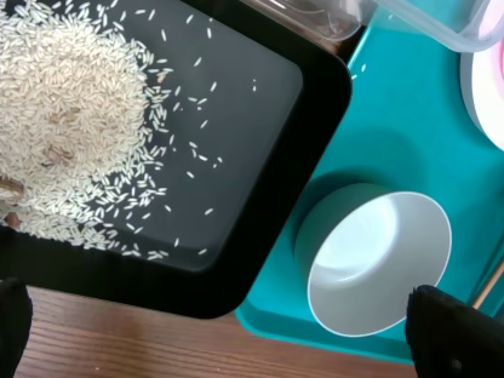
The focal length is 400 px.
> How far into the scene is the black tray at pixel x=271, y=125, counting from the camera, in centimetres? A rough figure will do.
I'd estimate 27 cm.
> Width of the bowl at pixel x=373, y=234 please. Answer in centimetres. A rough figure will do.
12 cm, roughly.
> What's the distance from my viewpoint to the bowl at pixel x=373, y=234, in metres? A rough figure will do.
0.33 m.
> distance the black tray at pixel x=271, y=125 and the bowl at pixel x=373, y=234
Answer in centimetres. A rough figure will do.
Roughly 14 cm.
